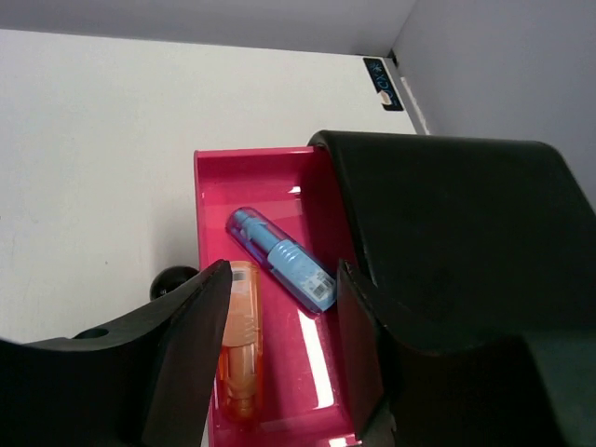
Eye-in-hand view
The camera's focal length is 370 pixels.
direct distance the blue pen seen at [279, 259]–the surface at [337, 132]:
8.8 cm.
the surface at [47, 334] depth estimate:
29.3 cm.
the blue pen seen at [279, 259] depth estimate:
21.9 cm.
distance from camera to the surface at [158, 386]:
7.3 cm.
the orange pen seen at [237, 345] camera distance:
19.2 cm.
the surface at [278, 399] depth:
19.7 cm.
